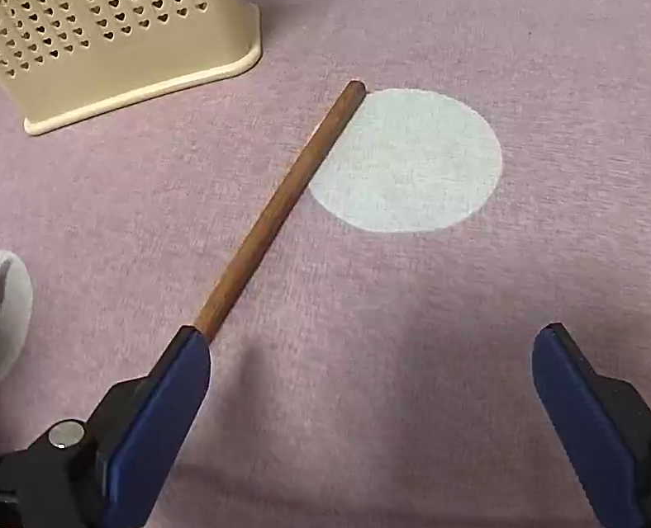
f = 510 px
Prompt: Give the depth of the surface at (292,199) relative to the camera. [cm] Roughly is fine.
Response: 17cm

Prompt: How far off is the surface at (292,199) from the surface at (282,370)? [cm] Roughly is fine.
Response: 6cm

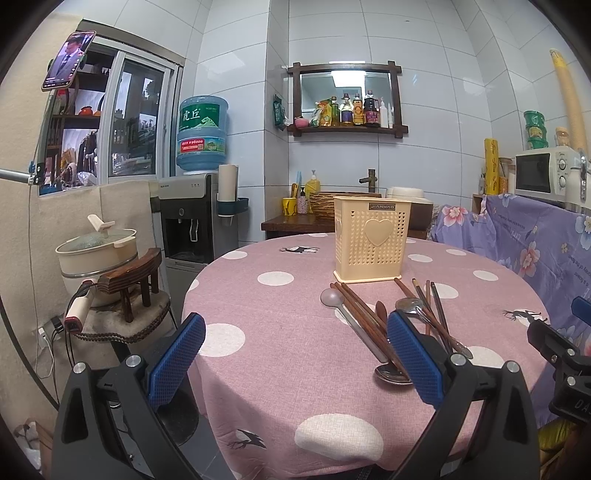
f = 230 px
Prompt: Give the depth of the surface at (228,206) relative to the camera. [cm] Roughly is fine.
Response: 96cm

Prompt: How far off is the surface at (411,302) from the surface at (279,208)? [cm] Roughly is fine.
Response: 111cm

